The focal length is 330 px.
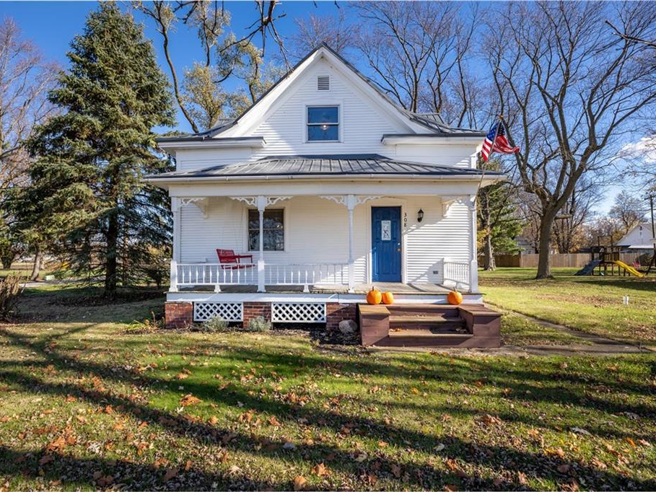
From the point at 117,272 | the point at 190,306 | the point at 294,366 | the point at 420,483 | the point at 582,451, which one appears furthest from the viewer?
the point at 117,272

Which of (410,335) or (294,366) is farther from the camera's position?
(410,335)

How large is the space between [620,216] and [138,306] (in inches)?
2725

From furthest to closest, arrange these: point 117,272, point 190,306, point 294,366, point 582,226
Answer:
point 582,226
point 117,272
point 190,306
point 294,366

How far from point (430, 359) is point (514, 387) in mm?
1456

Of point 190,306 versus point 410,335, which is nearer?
point 410,335

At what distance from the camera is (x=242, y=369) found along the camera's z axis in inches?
214

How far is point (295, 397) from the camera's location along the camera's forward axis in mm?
4482

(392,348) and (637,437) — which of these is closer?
(637,437)

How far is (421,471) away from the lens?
3.17 m

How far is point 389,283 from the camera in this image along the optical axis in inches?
400

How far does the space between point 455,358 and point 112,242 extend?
12489 millimetres

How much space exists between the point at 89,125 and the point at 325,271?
34.3 ft

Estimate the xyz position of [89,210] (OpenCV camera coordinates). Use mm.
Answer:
(-9024, -1342, 12254)

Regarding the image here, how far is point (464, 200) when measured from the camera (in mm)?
8936

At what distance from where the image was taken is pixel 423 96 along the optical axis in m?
25.9

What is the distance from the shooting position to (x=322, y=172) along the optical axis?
846cm

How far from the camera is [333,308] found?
27.3ft

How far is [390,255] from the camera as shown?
10579 millimetres

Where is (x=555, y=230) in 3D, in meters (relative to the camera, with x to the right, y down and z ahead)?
(33.10, -2.24, 49.91)

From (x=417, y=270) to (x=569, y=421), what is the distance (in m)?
6.53

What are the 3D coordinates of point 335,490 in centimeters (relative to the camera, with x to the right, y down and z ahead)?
(7, 213, 291)

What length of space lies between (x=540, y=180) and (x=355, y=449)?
33.8 meters
